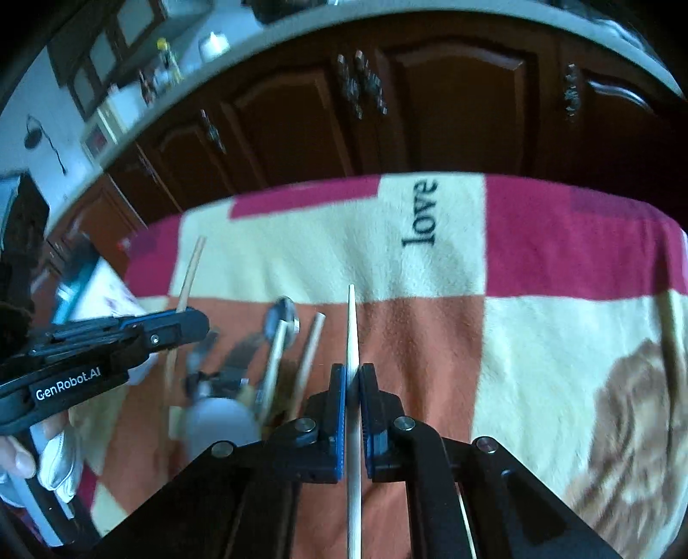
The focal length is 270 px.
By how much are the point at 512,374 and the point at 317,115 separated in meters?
0.588

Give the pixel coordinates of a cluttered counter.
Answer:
(174, 81)

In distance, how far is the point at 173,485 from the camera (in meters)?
0.048

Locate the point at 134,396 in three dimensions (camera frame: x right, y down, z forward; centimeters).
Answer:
(-23.7, 10.1, 21.4)

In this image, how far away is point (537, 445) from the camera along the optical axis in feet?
0.358

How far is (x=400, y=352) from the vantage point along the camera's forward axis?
0.551 ft

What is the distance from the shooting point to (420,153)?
486 mm

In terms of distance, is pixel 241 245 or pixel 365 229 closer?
pixel 365 229

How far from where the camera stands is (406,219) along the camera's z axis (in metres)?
0.188

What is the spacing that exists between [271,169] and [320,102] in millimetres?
248

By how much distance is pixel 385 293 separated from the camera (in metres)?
0.188

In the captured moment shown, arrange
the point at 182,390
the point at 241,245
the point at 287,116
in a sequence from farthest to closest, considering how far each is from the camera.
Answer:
the point at 287,116
the point at 241,245
the point at 182,390

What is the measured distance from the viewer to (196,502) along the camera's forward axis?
0.045 m

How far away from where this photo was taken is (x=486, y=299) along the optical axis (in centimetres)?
15.9

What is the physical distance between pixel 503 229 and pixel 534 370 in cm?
9.9

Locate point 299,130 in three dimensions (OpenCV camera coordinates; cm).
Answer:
(-10.7, -40.6, 51.0)

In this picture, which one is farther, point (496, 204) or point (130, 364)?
point (496, 204)

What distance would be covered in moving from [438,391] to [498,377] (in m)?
0.039
